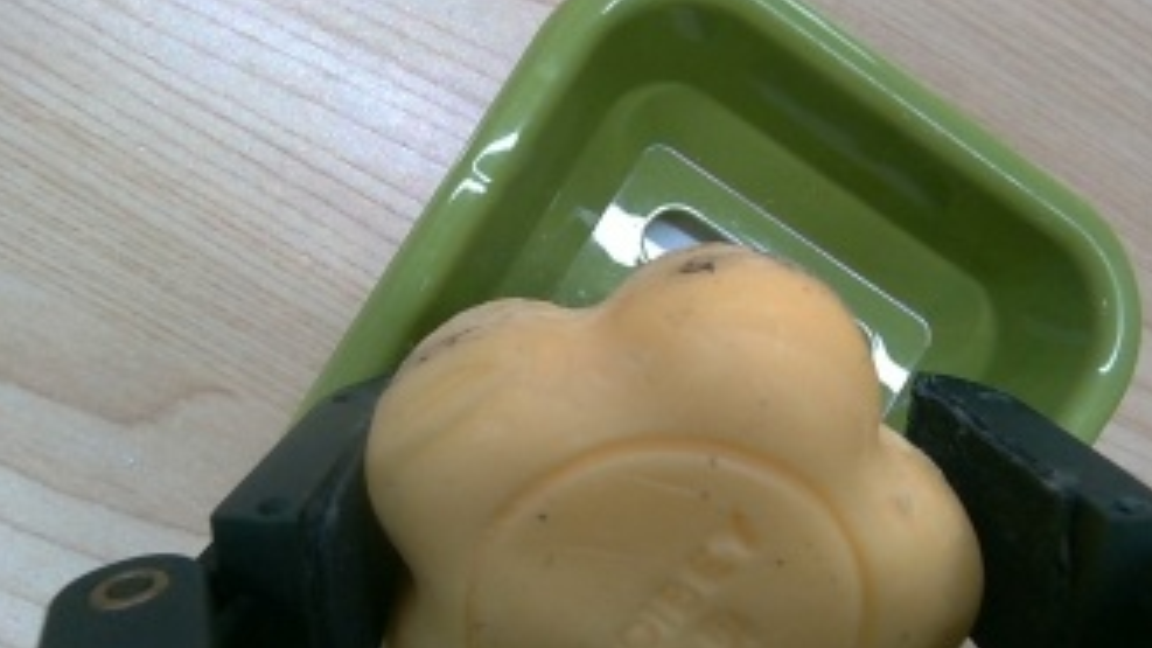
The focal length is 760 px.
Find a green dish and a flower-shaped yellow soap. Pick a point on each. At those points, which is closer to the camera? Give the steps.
Green dish: at (698, 117), depth ≈ 11.9 cm
Flower-shaped yellow soap: at (684, 541), depth ≈ 6.3 cm
Comparison: 6.3 < 11.9
Closer: flower-shaped yellow soap
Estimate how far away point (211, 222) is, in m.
0.127
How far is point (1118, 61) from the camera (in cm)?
13.8
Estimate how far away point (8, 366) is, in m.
0.126
